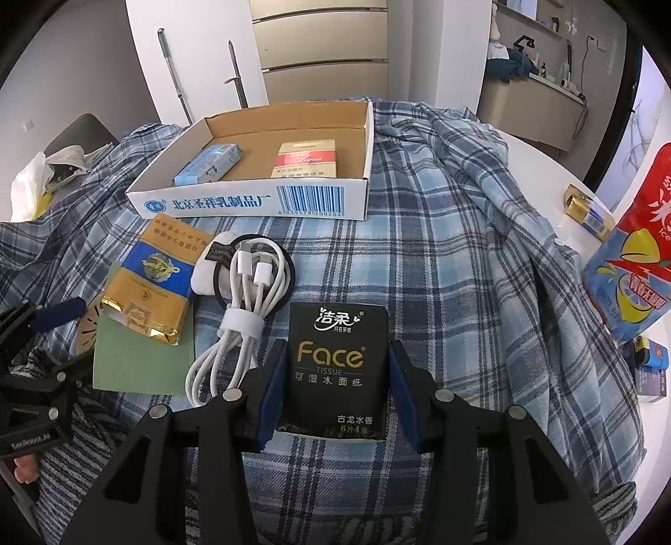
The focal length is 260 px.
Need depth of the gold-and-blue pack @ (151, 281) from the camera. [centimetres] 13.8
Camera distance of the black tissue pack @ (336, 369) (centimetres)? 10.5
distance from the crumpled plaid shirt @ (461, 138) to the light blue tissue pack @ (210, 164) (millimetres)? 259
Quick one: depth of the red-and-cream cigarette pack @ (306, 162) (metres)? 0.209
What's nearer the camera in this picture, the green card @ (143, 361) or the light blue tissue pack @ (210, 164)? green card
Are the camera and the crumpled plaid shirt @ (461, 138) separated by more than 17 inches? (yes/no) no
